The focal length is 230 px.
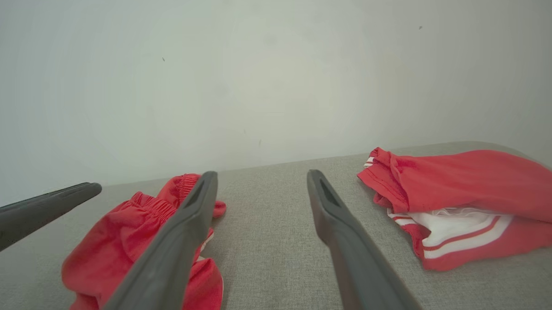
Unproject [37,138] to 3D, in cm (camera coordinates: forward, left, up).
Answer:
(65.6, 73.9, 5.4)

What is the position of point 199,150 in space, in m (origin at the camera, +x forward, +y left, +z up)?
(0.621, 0.211, 0.014)

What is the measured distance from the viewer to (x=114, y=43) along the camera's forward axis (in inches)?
21.15

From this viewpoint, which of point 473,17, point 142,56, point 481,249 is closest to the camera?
point 481,249

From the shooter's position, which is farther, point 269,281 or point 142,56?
point 142,56

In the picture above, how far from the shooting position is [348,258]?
0.068 metres

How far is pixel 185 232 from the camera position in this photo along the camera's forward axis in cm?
7.4

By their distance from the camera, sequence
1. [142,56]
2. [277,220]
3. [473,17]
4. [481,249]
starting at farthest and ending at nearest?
[142,56] → [473,17] → [277,220] → [481,249]

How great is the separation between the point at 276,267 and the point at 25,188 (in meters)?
1.038

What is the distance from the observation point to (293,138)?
0.585m

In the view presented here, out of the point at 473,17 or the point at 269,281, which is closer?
the point at 269,281

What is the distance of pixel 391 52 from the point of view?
49.4cm

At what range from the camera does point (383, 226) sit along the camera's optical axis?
0.799 ft

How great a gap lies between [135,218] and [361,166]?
326 millimetres

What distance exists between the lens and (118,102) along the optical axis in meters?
0.589

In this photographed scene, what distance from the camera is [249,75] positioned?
1.761 feet

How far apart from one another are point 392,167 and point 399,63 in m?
0.330

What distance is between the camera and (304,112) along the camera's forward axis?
55.8cm

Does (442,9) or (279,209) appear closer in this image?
(279,209)

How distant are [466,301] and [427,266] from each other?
0.035m

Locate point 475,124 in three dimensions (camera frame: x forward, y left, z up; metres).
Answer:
(0.528, -0.466, 0.072)

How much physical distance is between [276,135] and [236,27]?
0.255 meters

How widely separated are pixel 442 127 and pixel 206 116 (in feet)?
1.885
